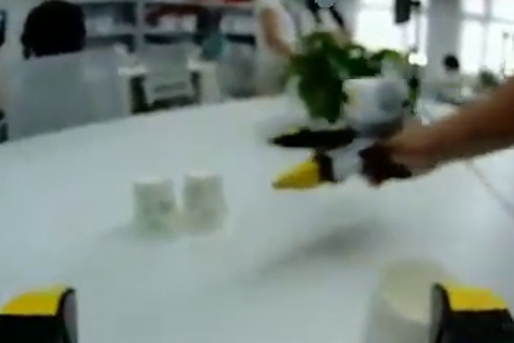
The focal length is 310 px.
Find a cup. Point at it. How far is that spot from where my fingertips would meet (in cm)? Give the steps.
Where the fingertips would meet: pixel (236, 279), depth ~ 12.4 cm
Cup: pixel (154, 194), depth ~ 39.7 cm
Forward = object depth - fingertip depth = 39.7 - 12.4 = 27.3 cm
Right of the fingertips ~ -11.3 cm
Down from the fingertips ~ -0.4 cm
Distance = sqrt(forward**2 + right**2 + down**2) = sqrt(27.3**2 + (-11.3)**2 + (-0.4)**2) = 29.5 cm
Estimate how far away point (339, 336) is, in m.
0.27
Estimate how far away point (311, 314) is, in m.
0.30
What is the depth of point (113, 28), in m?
4.60
